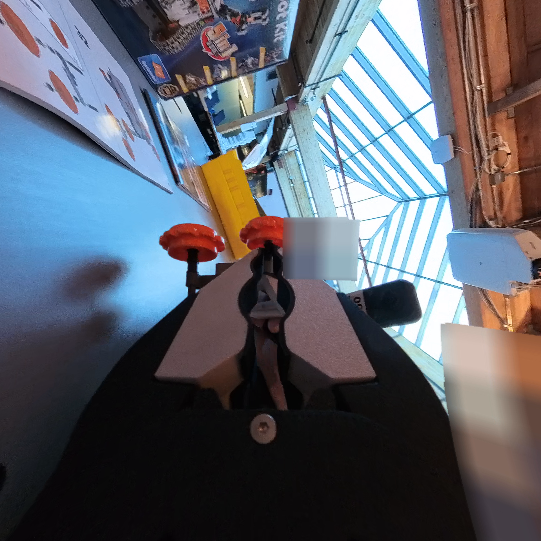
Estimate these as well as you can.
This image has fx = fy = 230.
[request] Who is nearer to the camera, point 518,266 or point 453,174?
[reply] point 518,266
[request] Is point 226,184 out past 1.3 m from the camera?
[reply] nope
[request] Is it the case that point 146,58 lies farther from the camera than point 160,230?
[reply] yep
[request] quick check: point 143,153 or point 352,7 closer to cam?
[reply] point 143,153
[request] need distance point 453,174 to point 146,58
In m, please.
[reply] 2.953
